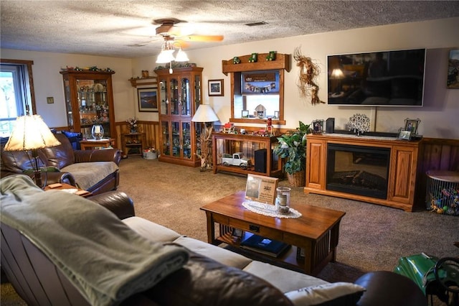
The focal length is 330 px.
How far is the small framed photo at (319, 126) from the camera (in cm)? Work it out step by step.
Opposite edges: (318, 119), (318, 132)
Actual size ≈ 19.4 cm
Size in pixels = 132 - 119 = 13 px
Depth = focal length * actual size / size in pixels = 330 * 19.4 / 13 = 492.5 cm
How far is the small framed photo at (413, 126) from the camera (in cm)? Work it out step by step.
Opposite edges: (404, 121), (420, 121)
Actual size ≈ 20.1 cm
Size in pixels = 420 - 404 = 16 px
Depth = focal length * actual size / size in pixels = 330 * 20.1 / 16 = 414.6 cm
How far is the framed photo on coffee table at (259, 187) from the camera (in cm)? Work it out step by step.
Opposite edges: (245, 186), (275, 191)
Actual size ≈ 25.8 cm
Size in pixels = sqrt((275 - 245)^2 + (191 - 186)^2) = 30 px
Depth = focal length * actual size / size in pixels = 330 * 25.8 / 30 = 283.8 cm
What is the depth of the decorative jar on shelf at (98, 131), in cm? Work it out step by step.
Opposite edges: (97, 124), (97, 140)
Actual size ≈ 29.1 cm
Size in pixels = 140 - 124 = 16 px
Depth = focal length * actual size / size in pixels = 330 * 29.1 / 16 = 600.2 cm
